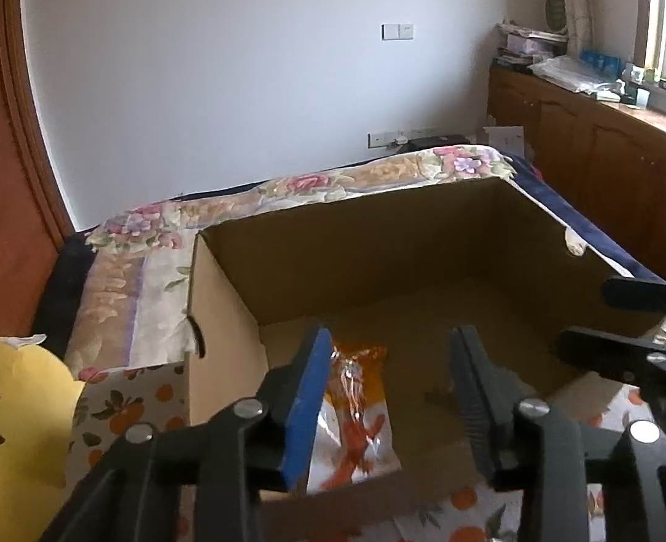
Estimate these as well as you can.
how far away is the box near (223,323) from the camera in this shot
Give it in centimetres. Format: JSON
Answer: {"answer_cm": 29.1}
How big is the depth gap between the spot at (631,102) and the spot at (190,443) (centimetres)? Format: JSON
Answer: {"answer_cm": 107.8}
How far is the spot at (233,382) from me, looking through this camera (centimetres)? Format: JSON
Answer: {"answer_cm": 25.8}
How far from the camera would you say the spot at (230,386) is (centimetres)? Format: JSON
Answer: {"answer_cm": 24.9}
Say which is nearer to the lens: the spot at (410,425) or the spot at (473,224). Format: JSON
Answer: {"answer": "spot at (410,425)"}
